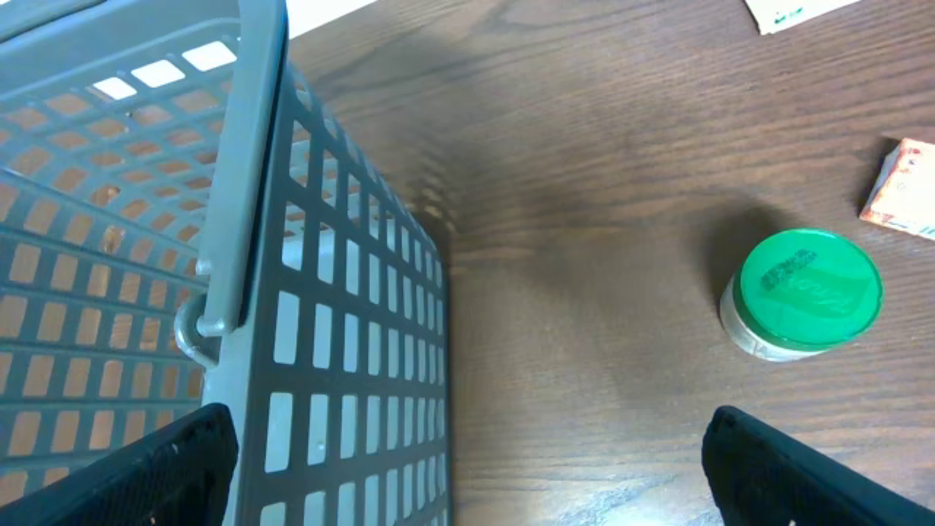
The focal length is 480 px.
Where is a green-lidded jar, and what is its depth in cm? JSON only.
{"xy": [804, 294], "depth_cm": 25.1}
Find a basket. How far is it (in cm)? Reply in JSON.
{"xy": [222, 275], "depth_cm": 12.9}
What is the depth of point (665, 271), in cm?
36.0
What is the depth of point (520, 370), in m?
0.376
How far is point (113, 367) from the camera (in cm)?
35.7
